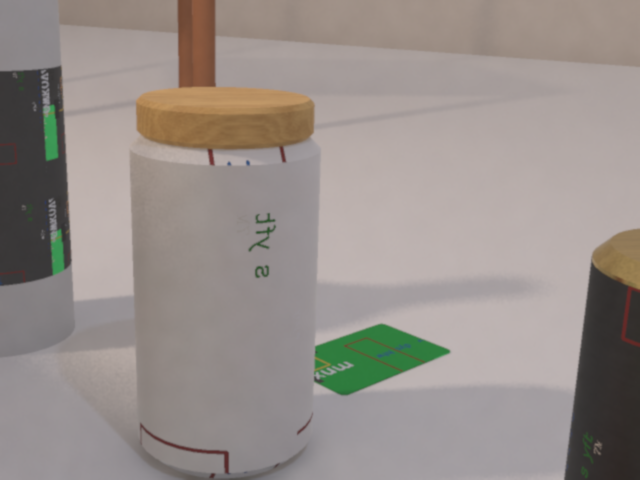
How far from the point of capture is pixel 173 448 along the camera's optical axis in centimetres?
35.0

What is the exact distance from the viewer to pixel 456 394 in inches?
17.17

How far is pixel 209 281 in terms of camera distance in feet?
1.07

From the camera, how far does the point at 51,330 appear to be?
1.560ft

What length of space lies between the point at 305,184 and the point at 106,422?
154 mm

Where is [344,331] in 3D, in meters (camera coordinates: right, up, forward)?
(0.014, -0.054, 0.511)

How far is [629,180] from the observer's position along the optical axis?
37.56 inches

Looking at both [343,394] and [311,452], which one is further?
[343,394]

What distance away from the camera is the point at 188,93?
350mm

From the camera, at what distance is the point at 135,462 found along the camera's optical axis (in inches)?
14.39

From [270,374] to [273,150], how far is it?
0.09 meters

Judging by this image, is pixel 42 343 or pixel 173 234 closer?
pixel 173 234

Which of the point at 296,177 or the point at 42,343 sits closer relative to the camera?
the point at 296,177

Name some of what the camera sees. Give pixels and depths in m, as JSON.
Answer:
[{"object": "jar", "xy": [224, 276], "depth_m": 0.325}]

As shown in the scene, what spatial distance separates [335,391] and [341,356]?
0.140 feet

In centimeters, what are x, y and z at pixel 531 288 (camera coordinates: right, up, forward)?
(14.5, -3.3, 59.6)

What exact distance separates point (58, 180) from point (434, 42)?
247.8cm

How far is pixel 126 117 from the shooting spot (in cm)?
127.9
